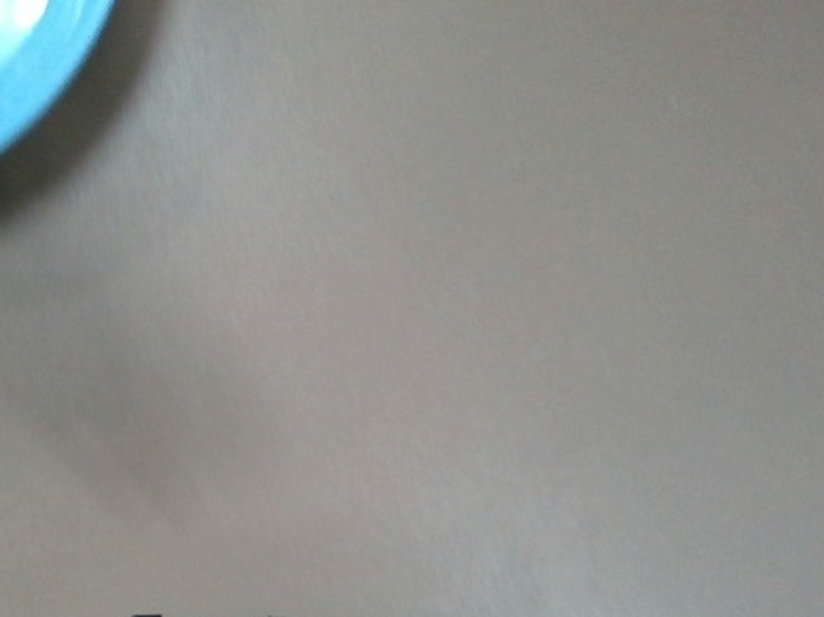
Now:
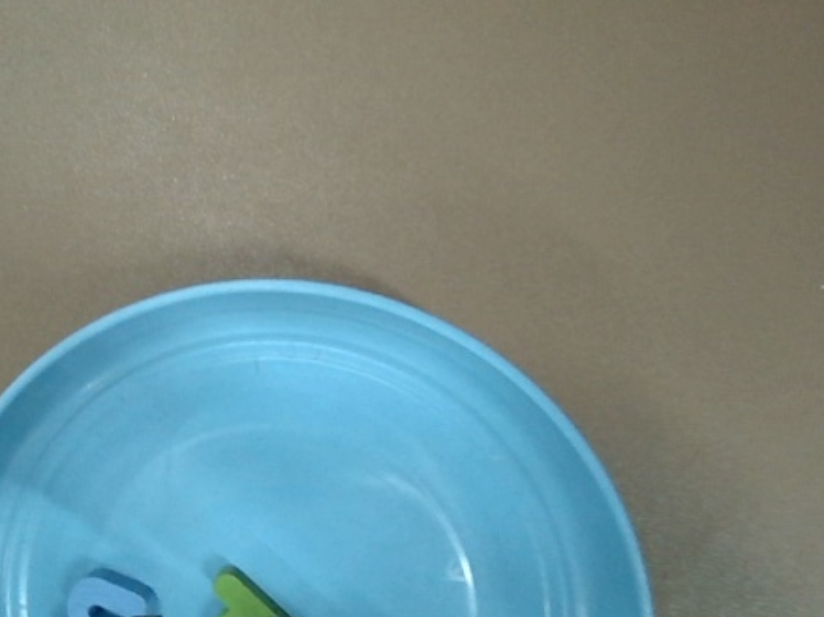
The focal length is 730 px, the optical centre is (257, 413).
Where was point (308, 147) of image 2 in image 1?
out of view
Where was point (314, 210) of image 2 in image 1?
out of view
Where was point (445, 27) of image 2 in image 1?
out of view
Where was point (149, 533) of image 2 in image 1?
out of view
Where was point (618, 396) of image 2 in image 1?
out of view
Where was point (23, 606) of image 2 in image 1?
out of view
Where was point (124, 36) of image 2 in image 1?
out of view
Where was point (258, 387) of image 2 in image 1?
out of view
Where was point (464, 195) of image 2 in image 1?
out of view
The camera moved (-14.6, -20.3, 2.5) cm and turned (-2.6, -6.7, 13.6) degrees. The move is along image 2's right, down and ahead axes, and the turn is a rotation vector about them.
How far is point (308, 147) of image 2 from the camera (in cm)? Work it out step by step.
Match in image 1: out of view, so can't triangulate
Estimated depth ≈ 20.4 cm
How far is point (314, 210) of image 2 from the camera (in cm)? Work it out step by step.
Match in image 1: out of view, so can't triangulate
Estimated depth ≈ 20.6 cm
